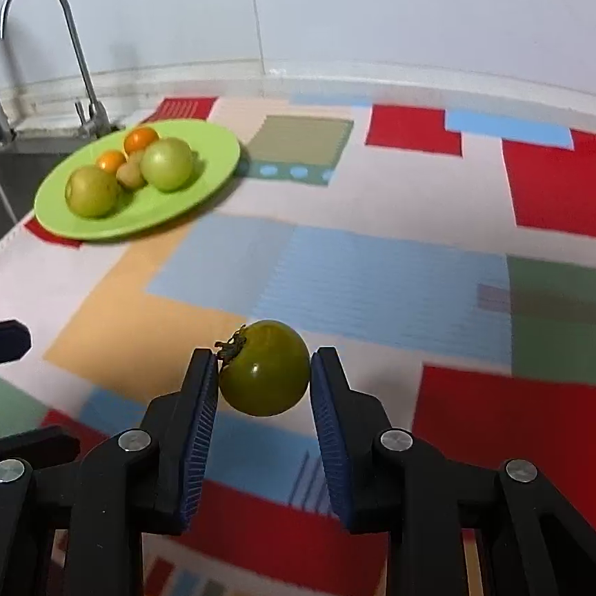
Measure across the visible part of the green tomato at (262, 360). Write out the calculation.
True span ≈ 2.8 cm
Endpoints: (260, 321), (267, 416)
Span in the image = √((267 - 260)² + (416 - 321)²) = 95 px
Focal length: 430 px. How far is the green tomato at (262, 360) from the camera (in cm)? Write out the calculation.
Depth = focal length · true span / span in the image = 430 · 2.8 / 95 = 12.7 cm
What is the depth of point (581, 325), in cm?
22.6
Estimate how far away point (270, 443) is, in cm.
20.7
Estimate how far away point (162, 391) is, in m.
0.238
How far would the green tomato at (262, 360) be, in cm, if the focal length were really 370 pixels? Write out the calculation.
Depth = focal length · true span / span in the image = 370 · 2.8 / 95 = 10.9 cm
